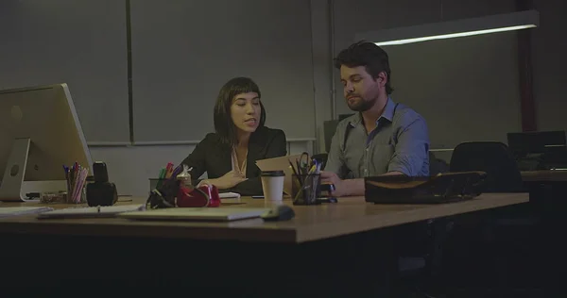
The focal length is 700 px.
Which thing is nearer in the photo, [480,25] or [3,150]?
[3,150]

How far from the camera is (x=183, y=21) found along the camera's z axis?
208 inches

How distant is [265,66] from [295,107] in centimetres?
53

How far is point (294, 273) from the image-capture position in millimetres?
1618

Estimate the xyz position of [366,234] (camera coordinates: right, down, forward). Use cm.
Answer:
(21, 22, 181)

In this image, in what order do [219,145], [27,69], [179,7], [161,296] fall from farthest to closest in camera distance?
[179,7] → [27,69] → [219,145] → [161,296]

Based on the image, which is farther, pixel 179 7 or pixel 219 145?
pixel 179 7

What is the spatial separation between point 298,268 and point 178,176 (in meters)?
0.79

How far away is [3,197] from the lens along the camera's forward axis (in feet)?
9.18

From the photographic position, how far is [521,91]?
21.2 feet

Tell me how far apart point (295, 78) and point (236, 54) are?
0.86 metres

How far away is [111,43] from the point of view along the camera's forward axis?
15.5 ft

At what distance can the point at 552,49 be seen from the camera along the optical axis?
6.39 metres

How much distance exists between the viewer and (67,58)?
4508mm

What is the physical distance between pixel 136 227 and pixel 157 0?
3.89 meters

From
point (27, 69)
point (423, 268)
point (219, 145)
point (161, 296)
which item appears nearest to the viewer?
point (161, 296)

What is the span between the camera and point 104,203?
225cm

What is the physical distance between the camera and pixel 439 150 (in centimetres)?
674

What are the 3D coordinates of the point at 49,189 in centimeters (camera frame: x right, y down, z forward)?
(-92, 16, 277)

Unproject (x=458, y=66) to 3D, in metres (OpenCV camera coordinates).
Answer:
(1.68, -0.79, 6.74)

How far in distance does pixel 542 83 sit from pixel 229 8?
9.66 ft

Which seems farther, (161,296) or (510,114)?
(510,114)

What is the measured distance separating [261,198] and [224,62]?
322cm
